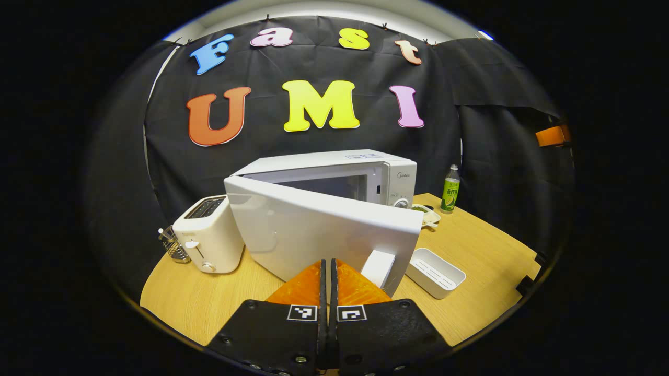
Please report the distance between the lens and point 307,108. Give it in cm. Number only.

64.9

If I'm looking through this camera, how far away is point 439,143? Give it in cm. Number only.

75.4

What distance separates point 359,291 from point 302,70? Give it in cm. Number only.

88.5

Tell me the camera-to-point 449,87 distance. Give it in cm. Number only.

62.0

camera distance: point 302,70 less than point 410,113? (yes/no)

Yes

